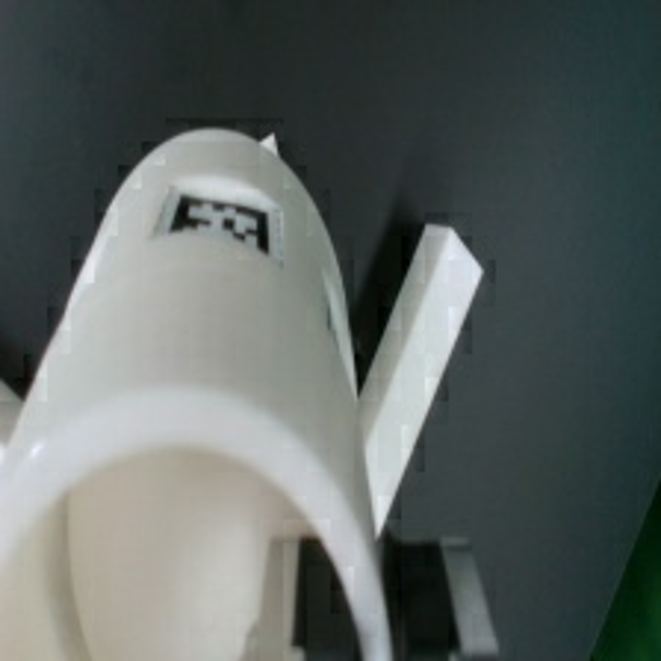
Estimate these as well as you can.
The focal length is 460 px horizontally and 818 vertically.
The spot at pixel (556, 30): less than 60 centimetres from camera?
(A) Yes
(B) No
(A)
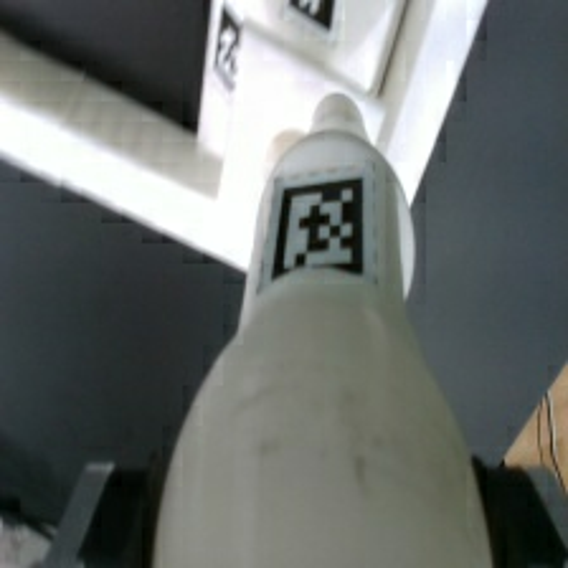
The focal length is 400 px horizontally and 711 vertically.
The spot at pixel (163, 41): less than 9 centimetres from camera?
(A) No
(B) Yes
(A)
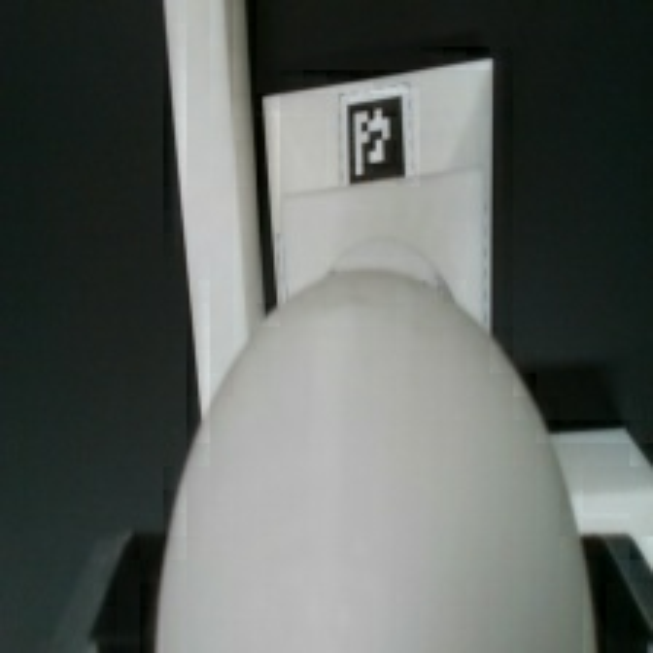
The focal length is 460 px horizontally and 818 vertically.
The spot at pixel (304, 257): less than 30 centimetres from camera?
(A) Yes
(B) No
(A)
